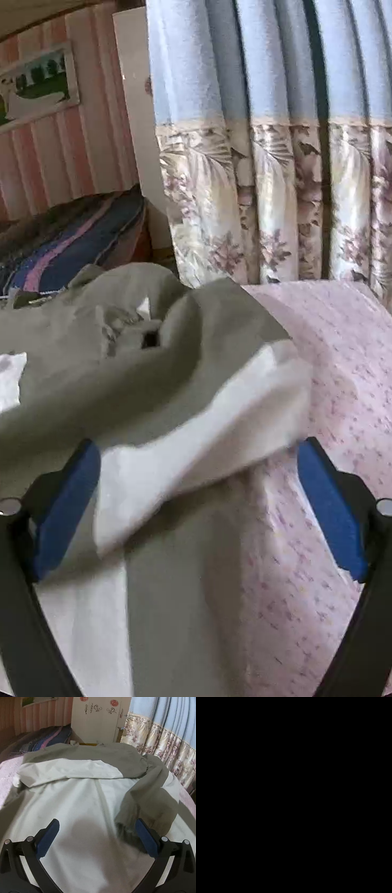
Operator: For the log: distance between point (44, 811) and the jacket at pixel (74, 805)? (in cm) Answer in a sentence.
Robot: From point (44, 811) to the jacket at pixel (74, 805) it is 6.3 cm.
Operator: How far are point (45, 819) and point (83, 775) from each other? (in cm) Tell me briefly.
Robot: The straight-line distance between point (45, 819) and point (83, 775) is 14.2 cm.
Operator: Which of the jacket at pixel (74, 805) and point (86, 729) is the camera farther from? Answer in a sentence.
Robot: Of the jacket at pixel (74, 805) and point (86, 729), the one farther from the camera is point (86, 729).
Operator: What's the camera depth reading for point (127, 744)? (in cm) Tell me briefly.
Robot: Along the camera's viewing axis, point (127, 744) is 38.4 cm out.
